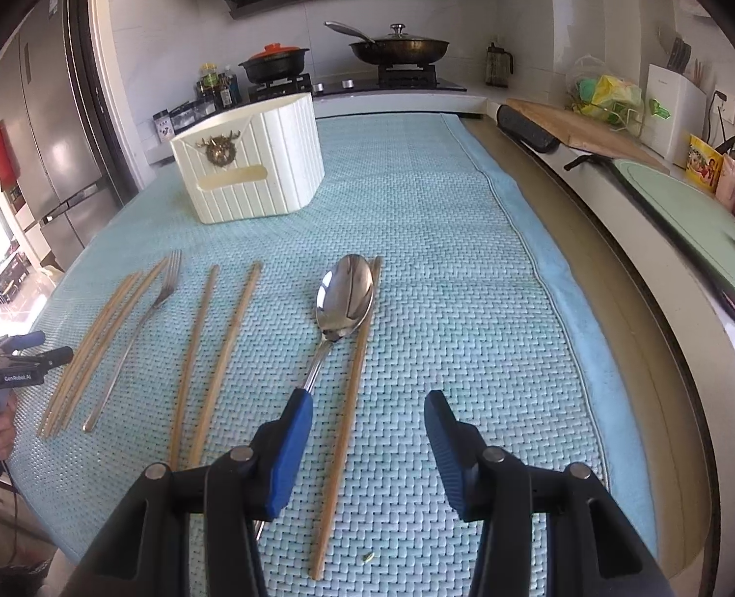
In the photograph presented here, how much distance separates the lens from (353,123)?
606 millimetres

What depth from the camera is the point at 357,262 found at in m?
0.216

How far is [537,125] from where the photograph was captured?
1.215ft

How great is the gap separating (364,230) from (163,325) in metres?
0.210

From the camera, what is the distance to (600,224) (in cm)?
28.2

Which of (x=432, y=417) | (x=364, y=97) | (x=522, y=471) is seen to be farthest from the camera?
(x=364, y=97)

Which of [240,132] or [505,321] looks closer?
[505,321]

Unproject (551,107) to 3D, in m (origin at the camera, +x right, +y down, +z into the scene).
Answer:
(0.391, -0.417, 0.459)

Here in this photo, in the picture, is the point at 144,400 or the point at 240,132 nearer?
the point at 144,400

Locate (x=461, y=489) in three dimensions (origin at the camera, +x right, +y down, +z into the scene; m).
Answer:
(0.023, 0.046, 0.060)

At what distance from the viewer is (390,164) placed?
1.357 ft

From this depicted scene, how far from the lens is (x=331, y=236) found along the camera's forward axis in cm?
28.8

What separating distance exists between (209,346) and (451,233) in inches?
9.22

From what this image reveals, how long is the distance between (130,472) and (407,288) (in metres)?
0.250

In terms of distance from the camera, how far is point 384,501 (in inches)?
4.98

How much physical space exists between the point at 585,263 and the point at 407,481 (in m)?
0.254

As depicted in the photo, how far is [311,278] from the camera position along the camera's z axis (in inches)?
9.94

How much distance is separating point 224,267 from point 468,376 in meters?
0.242

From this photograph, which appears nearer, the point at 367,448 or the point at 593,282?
the point at 367,448

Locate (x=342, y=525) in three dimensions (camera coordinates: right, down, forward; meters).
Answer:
(-0.013, 0.112, 0.119)

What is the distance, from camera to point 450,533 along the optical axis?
0.110m

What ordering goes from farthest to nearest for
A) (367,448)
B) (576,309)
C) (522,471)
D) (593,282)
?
1. (593,282)
2. (576,309)
3. (367,448)
4. (522,471)

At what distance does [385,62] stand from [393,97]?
0.824ft
